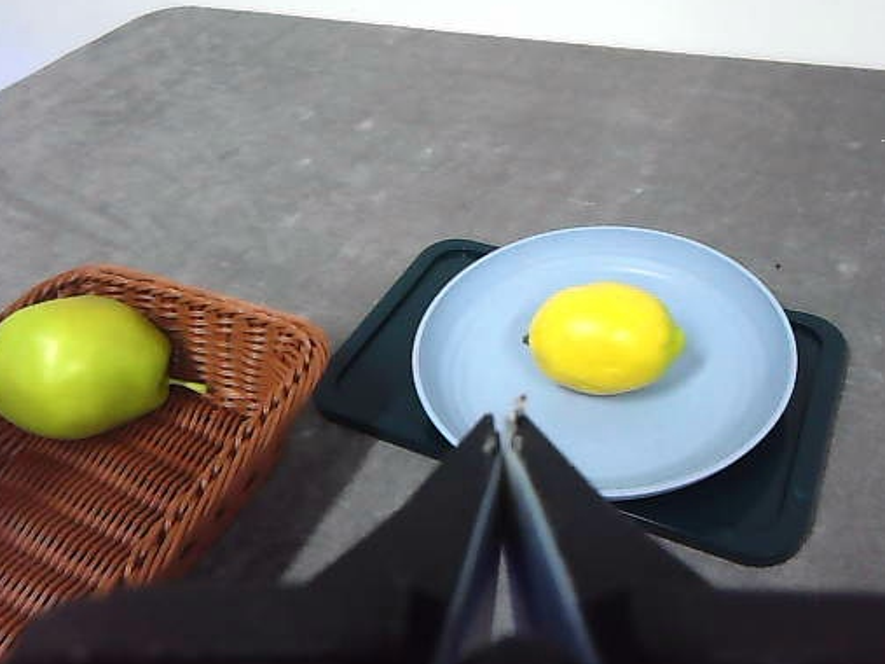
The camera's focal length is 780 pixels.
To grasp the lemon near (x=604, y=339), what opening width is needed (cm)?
About 8cm, judging by the image.

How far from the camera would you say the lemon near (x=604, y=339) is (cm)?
Roughly 39cm.

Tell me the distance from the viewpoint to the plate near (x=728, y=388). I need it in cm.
Close to 41cm.

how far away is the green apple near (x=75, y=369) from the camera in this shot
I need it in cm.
It's 38cm away.

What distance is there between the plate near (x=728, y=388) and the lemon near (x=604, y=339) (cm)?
Roughly 8cm.

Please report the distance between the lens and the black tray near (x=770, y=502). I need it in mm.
365mm from the camera.

